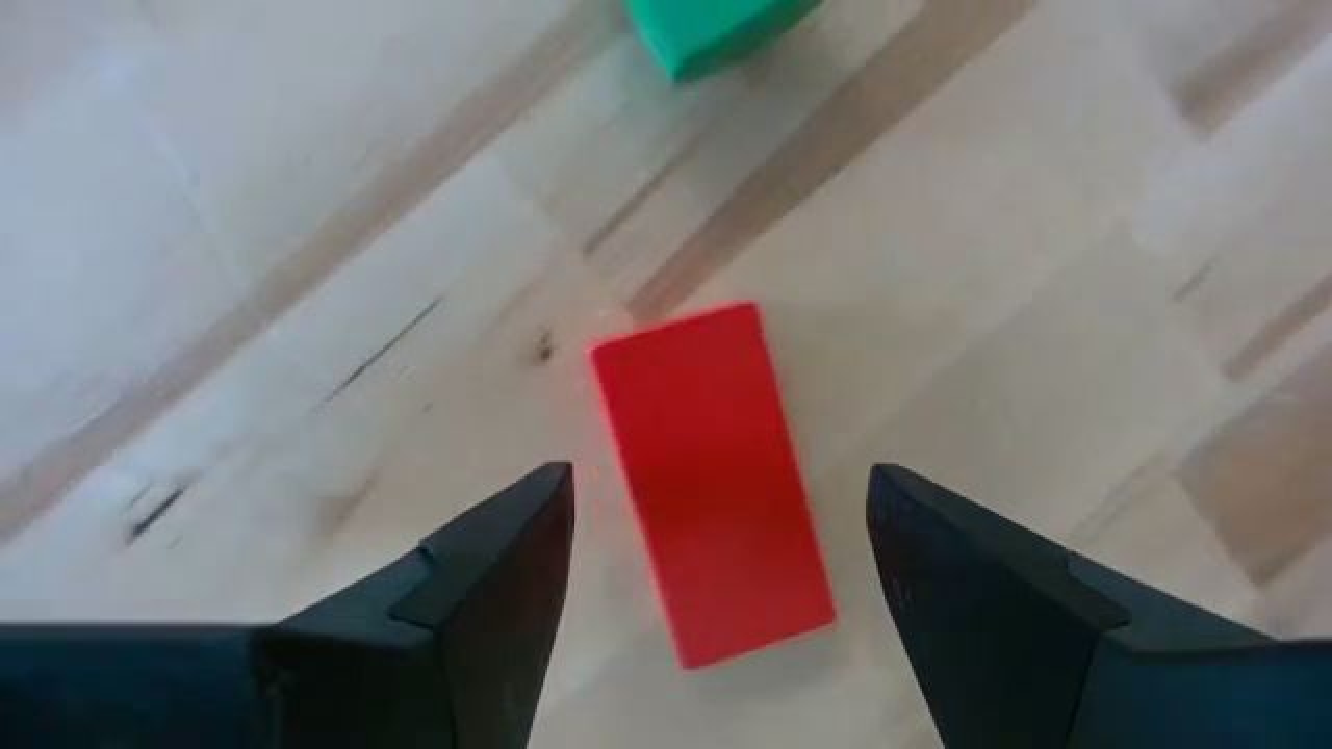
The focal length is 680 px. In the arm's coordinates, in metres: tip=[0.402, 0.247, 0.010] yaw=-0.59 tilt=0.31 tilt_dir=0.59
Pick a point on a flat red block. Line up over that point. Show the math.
Flat red block: at (712, 483)
Where the gripper would land: (721, 485)
Error right in the picture ≈ -0.001 m
Error up in the picture ≈ 0.000 m
Picture right, in the arm's axes = (cos(yaw), sin(yaw)) = (cos(-0.59), sin(-0.59)) = (0.831, -0.556)
Picture up, in the arm's axes = (-sin(yaw), cos(yaw)) = (0.556, 0.831)
Move = error right · picture right + error up · picture up = -0.001 · (0.831, -0.556) + 0.000 · (0.556, 0.831) = (-0.001, 0.001) m
Target = tip + move = (0.402, 0.247) + (-0.001, 0.001) = (0.401, 0.248) m
Length of the move = √((-0.001)² + 0.001²) = 0.001 m
Lined up to begin with (within 0.02 m)? 0.001 < 0.02, so yes
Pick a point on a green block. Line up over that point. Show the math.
Green block: at (708, 32)
Where the gripper would land: (721, 485)
Error right in the picture ≈ -0.004 m
Error up in the picture ≈ 0.073 m
Picture right, in the arm's axes = (cos(yaw), sin(yaw)) = (cos(-0.59), sin(-0.59)) = (0.831, -0.556)
Picture up, in the arm's axes = (-sin(yaw), cos(yaw)) = (0.556, 0.831)
Move = error right · picture right + error up · picture up = -0.004 · (0.831, -0.556) + 0.073 · (0.556, 0.831) = (0.037, 0.063) m
Target = tip + move = (0.402, 0.247) + (0.037, 0.063) = (0.439, 0.310) m
Length of the move = √(0.037² + 0.063²) = 0.073 m
Lined up to begin with (within 0.02 m)? 0.073 ≥ 0.02, so no
